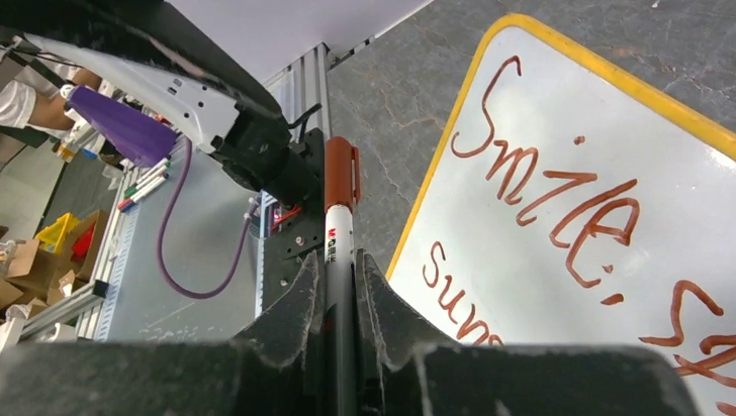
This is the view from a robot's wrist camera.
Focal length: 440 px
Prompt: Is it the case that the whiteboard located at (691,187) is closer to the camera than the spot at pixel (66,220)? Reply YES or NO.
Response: YES

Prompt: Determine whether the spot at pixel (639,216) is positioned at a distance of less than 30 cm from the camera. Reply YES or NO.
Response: YES

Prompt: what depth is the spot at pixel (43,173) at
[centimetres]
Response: 422.0

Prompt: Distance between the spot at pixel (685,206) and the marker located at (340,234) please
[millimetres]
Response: 121

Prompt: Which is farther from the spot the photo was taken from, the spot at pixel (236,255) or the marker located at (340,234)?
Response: spot at pixel (236,255)

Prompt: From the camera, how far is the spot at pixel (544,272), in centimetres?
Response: 21.5

